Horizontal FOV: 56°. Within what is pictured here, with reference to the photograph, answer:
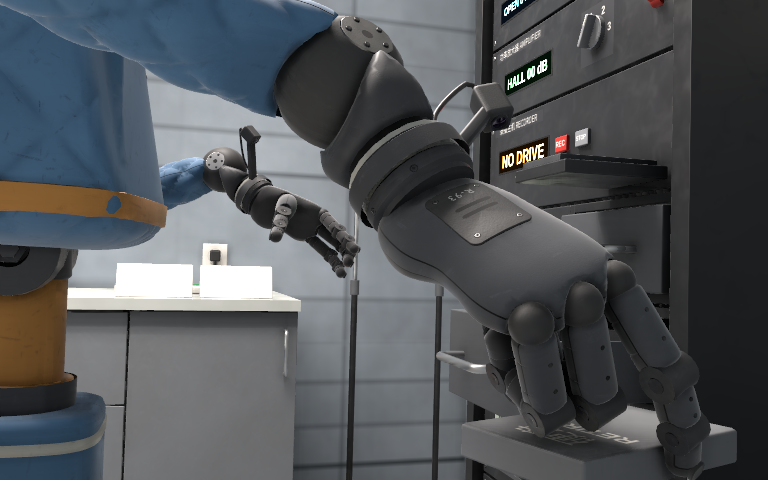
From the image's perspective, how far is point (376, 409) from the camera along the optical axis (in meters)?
2.65

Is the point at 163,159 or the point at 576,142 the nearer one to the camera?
the point at 576,142

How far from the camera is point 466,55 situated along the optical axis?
2790 millimetres

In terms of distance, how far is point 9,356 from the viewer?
2.556 ft

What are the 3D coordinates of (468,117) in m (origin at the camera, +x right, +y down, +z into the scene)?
(0.329, -0.477, 2.785)

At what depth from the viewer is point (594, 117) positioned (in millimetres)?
953

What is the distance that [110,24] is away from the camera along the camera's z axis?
33.5 centimetres

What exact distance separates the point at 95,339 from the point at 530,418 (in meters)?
1.76

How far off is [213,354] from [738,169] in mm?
1497

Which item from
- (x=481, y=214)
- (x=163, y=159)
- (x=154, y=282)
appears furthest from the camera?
(x=163, y=159)

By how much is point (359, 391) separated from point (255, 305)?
2.730 ft

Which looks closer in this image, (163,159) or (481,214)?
(481,214)

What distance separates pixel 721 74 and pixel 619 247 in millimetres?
211

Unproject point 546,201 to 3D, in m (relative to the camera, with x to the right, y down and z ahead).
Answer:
(0.243, -0.058, 1.071)

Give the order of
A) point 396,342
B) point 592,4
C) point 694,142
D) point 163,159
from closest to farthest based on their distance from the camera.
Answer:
point 694,142 < point 592,4 < point 163,159 < point 396,342

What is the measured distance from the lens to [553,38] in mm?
1068

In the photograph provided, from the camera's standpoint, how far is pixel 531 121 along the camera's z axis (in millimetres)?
1125

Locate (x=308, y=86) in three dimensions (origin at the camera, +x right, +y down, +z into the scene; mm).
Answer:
(-38, -77, 359)

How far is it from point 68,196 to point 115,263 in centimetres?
185.7

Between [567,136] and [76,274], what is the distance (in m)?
1.90

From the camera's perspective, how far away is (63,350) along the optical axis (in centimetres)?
83.4

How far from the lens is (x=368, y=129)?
344 millimetres
